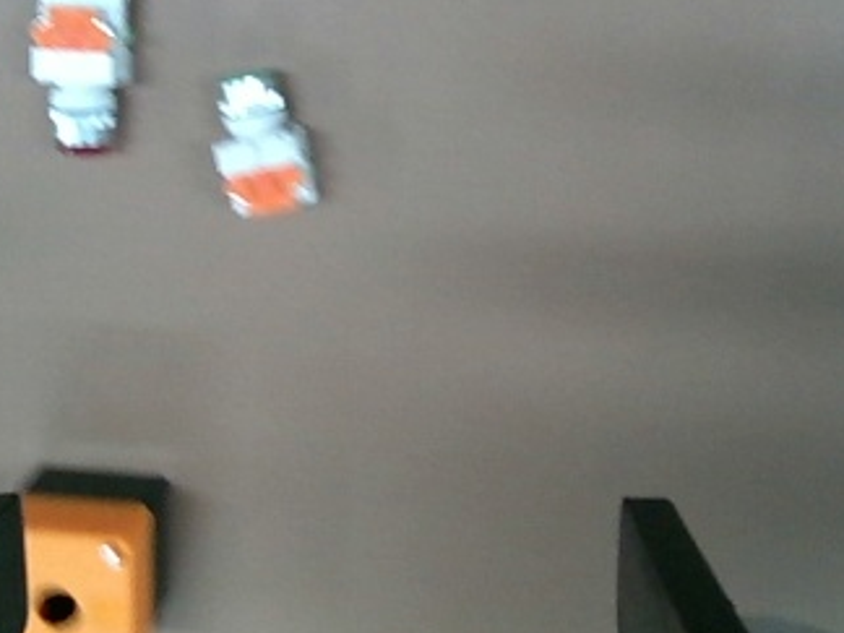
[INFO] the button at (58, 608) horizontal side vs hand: Left.
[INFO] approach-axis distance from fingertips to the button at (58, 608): 30 centimeters.
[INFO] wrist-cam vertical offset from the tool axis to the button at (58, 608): 17 centimeters down.
